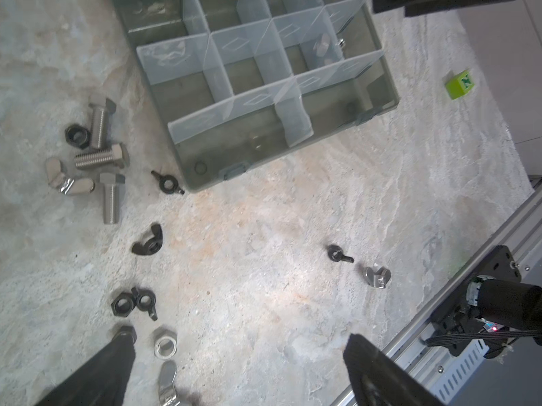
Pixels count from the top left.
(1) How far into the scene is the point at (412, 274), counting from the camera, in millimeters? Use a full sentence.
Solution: The camera sees the point at (412, 274) at a depth of 386 mm.
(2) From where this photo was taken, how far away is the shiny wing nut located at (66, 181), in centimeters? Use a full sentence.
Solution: The camera is separated from the shiny wing nut located at (66, 181) by 20.1 cm.
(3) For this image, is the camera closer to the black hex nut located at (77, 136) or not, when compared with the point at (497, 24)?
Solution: yes
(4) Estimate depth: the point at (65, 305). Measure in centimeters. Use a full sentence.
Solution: From the lens, the point at (65, 305) is about 19.8 cm away.
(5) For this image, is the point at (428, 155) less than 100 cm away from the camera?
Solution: yes
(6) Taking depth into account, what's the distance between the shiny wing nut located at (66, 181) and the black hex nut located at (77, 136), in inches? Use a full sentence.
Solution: The actual distance between the shiny wing nut located at (66, 181) and the black hex nut located at (77, 136) is close to 2.0 in.
